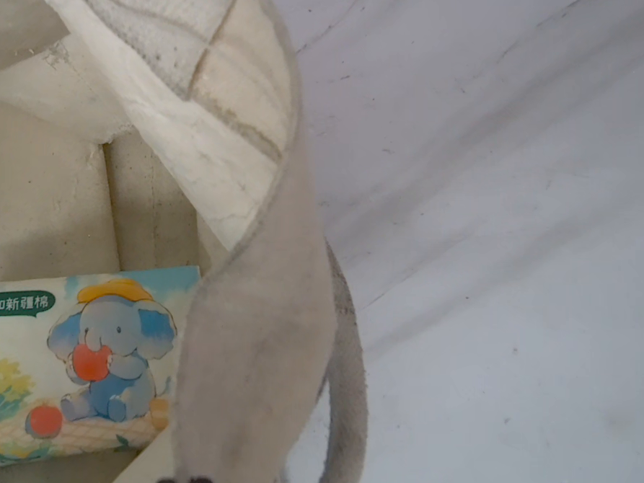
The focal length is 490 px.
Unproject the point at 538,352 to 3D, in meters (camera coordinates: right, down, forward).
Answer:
(0.108, 0.055, 0.305)

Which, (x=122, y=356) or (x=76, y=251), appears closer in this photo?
(x=122, y=356)

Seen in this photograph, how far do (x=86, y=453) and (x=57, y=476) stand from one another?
22 millimetres

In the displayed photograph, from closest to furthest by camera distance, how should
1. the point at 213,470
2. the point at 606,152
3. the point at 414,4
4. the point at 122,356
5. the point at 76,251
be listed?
the point at 213,470, the point at 122,356, the point at 76,251, the point at 606,152, the point at 414,4

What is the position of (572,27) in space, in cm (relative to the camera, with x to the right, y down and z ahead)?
(13.8, -11.7, 33.7)

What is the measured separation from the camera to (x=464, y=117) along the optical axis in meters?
0.334

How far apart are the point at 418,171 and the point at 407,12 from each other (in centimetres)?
10.5

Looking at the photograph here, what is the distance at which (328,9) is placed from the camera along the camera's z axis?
360 millimetres

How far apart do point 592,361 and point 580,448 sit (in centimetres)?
4.2

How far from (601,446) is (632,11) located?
22.4cm

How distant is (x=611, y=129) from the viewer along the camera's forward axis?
32.3 centimetres

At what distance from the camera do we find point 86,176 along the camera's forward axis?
11.81 inches

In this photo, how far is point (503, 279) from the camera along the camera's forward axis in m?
0.313

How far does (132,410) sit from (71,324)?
55mm

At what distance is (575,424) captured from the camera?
297mm

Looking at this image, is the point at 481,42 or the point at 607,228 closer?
the point at 607,228

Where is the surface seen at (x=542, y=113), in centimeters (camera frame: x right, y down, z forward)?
(12.0, -7.0, 32.9)

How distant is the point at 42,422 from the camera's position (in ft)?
0.729

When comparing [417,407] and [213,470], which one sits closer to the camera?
[213,470]

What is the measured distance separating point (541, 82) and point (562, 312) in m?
0.125

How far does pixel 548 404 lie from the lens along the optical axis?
0.300 m

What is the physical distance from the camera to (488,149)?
0.328 m

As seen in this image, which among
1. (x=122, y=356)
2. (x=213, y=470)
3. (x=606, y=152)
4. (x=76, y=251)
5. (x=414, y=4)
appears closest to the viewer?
(x=213, y=470)
